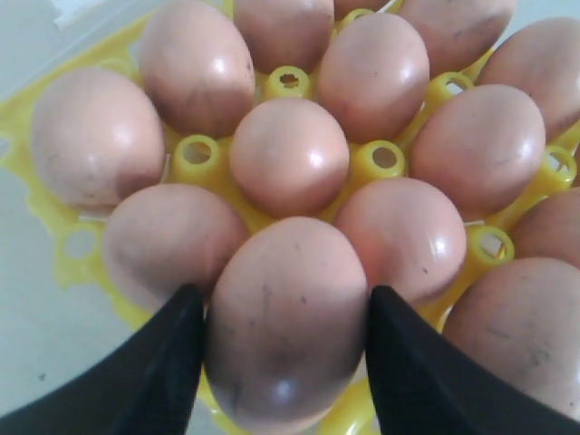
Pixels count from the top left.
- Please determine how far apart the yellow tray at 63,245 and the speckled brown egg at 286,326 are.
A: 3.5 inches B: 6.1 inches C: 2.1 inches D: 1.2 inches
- A
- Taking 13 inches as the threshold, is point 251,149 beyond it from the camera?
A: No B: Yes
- A
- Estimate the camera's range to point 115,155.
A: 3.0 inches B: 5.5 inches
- B
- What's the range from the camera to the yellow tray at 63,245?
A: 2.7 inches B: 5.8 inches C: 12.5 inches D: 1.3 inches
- B
